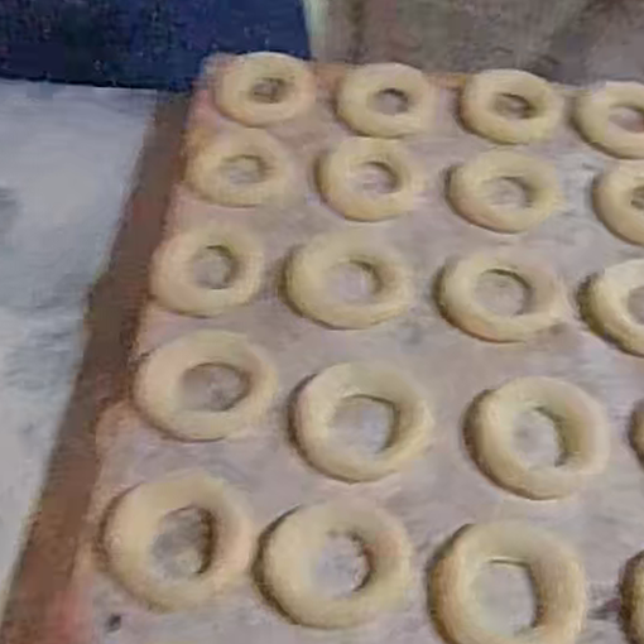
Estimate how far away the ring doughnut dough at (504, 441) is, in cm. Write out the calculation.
Opposite edges: (465, 438), (611, 438)
Physical span ≈ 8.9 cm
Span in the image = 611 - 465 = 146 px
Focal length ≈ 960 px
Distance = focal length * physical span / span in the image = 960 * 8.9 / 146 = 58.5 cm
